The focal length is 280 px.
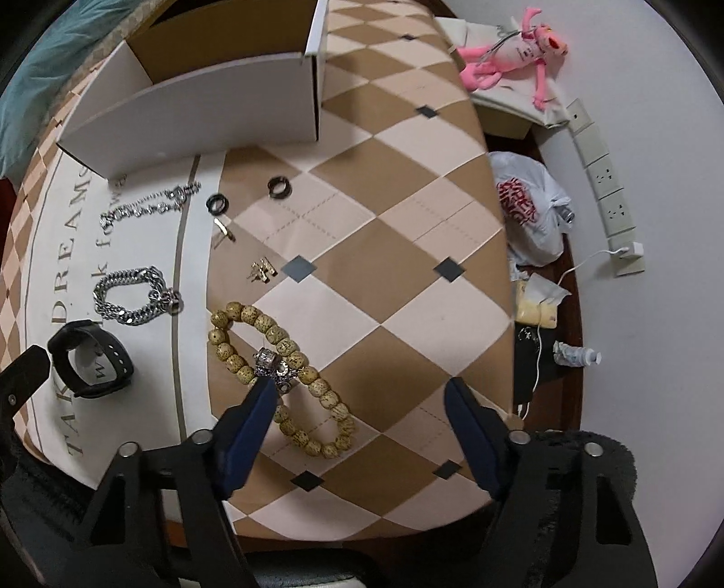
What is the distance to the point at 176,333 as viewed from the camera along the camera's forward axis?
0.446 ft

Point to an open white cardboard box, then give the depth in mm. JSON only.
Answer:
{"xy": [189, 104], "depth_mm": 97}

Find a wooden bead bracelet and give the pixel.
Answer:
(309, 375)

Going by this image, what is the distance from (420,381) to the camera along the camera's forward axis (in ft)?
0.48

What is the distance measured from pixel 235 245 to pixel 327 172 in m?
0.07

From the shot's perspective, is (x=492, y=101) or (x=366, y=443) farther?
(x=492, y=101)

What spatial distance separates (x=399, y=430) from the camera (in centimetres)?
14.3

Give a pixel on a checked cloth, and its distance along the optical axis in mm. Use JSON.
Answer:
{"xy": [384, 226], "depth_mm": 151}

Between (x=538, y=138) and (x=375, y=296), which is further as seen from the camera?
(x=538, y=138)

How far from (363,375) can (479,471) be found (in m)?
0.08

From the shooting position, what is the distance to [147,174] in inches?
5.55

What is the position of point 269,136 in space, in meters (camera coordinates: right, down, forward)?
(-0.056, -0.106, 0.143)

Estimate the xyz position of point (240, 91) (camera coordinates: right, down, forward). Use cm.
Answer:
(-6.0, -10.9, 9.9)

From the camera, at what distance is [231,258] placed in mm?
142

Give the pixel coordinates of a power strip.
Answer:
(602,172)

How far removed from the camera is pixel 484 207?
0.16m

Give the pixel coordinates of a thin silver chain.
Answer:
(149, 205)

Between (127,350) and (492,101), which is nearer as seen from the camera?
(127,350)

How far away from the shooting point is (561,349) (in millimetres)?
562

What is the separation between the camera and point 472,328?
15.0 centimetres

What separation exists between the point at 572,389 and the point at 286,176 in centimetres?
80.5

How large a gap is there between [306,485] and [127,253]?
0.612 feet

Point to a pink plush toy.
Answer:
[512,49]
